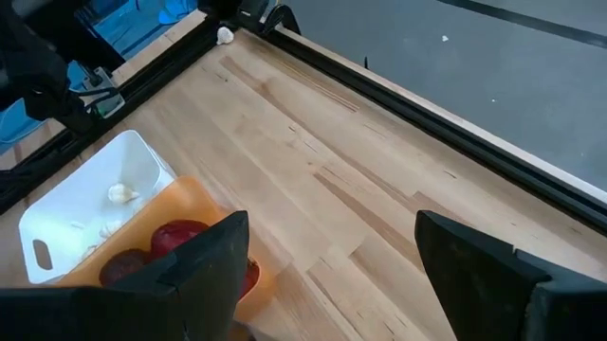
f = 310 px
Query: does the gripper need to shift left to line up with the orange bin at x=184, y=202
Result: yes
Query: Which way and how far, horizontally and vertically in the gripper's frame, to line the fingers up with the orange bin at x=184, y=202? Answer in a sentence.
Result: In the gripper frame, pointing the fingers straight at the orange bin at x=184, y=202 calls for a shift of 179 millimeters left and 125 millimeters down.
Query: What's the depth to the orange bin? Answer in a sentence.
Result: The camera sees the orange bin at a depth of 407 millimeters.
